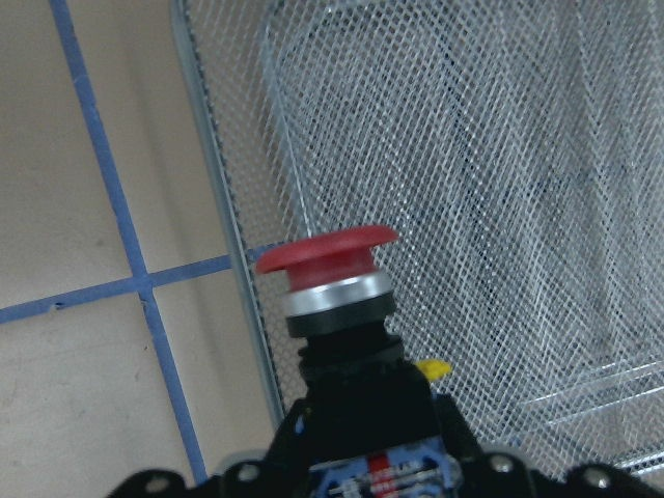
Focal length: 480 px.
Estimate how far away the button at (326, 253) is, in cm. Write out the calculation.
Real size: about 1.4 cm
Edges: (322, 235), (333, 280)
Size in the image = sqrt((333 - 322)^2 + (280 - 235)^2) = 46 px
Distance from the camera = focal length * real size / size in the image = 480 * 1.4 / 46 = 14.6 cm
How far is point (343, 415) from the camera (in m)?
0.131
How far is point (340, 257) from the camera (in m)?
0.144
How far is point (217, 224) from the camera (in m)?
0.327
